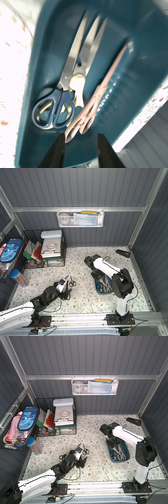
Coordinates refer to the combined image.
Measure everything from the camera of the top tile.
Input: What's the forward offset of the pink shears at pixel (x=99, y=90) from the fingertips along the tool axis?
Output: 3.5 inches
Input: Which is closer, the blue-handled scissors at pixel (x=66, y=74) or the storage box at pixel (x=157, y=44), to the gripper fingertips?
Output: The blue-handled scissors
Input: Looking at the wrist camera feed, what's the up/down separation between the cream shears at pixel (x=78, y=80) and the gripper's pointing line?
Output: 0.9 inches up
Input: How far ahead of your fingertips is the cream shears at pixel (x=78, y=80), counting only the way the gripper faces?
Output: 3.0 inches
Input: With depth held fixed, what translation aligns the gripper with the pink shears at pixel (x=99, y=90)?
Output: 1.1 inches right, 0.0 inches up
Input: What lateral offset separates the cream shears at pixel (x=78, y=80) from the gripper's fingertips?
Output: 0.3 inches left
